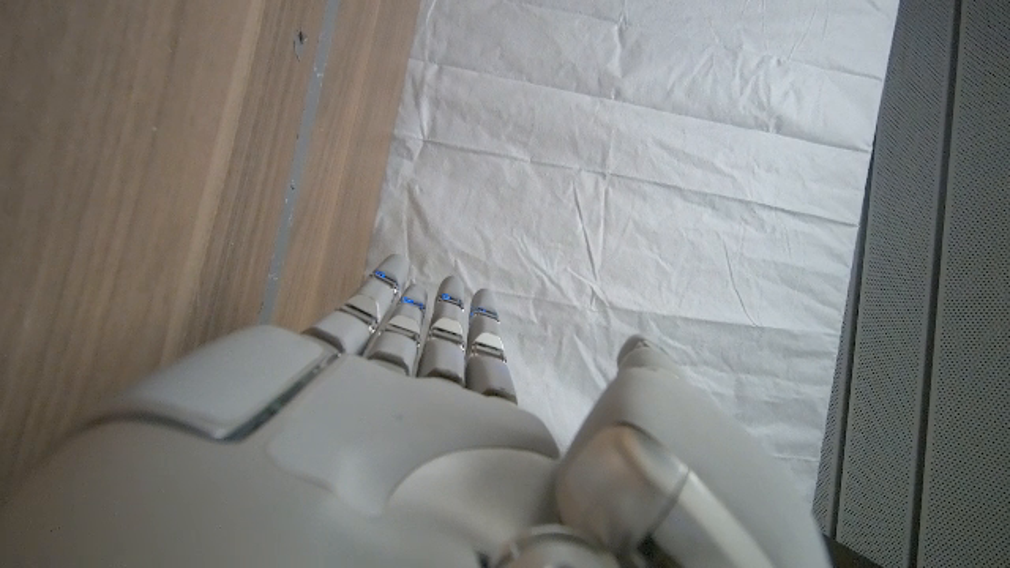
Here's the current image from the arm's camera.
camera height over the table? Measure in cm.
Approx. 12.8 cm.

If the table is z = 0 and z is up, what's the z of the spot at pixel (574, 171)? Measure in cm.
Approx. 28.5 cm.

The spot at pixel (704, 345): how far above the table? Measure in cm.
Approx. 56.1 cm.

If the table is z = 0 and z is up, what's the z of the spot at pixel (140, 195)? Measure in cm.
Approx. 0.0 cm.

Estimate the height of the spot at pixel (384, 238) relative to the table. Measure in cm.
Approx. 1.9 cm.

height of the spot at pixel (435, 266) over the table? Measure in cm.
Approx. 10.1 cm.

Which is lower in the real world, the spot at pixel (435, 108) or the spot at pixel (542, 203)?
The spot at pixel (435, 108).

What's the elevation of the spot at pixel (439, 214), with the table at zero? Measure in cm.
Approx. 9.1 cm.

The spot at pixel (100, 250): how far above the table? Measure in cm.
Approx. 0.0 cm.

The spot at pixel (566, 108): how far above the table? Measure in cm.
Approx. 25.4 cm.

